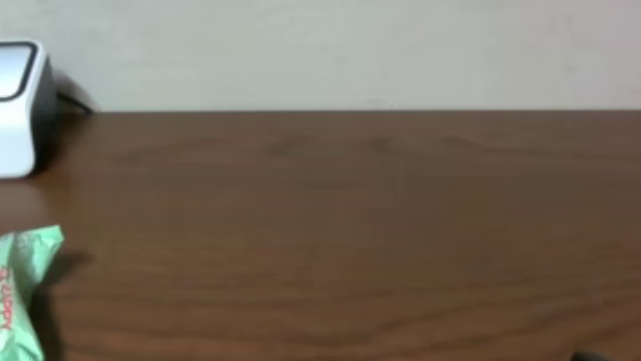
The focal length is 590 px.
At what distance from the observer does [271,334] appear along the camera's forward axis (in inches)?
13.11

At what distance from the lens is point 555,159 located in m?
0.54

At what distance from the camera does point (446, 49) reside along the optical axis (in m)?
0.60

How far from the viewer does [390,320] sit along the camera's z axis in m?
0.35

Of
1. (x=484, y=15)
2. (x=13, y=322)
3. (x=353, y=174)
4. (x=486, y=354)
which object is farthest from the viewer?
(x=484, y=15)

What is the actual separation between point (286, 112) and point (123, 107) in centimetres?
17.2

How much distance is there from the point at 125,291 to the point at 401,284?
0.576 ft

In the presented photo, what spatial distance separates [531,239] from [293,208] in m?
0.17

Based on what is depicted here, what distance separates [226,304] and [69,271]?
112 millimetres

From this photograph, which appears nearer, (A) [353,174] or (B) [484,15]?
(A) [353,174]

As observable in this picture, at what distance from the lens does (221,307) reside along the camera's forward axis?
0.35 meters

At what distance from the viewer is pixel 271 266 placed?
0.39m

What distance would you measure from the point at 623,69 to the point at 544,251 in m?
0.31

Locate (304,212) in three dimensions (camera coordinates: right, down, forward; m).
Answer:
(-0.014, 0.024, 0.447)

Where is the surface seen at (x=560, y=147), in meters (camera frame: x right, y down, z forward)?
(0.216, -0.030, 0.563)

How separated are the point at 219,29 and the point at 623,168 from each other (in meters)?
0.38

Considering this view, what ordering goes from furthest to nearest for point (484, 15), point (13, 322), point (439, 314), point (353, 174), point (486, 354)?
point (484, 15)
point (353, 174)
point (439, 314)
point (486, 354)
point (13, 322)

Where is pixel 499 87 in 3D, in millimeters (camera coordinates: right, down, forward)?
(181, -95, 631)

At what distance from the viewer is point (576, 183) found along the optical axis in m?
0.50

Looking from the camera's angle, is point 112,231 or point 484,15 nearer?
point 112,231

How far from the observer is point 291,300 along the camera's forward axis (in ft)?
1.18

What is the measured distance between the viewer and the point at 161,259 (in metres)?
0.39

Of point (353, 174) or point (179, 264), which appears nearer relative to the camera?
point (179, 264)
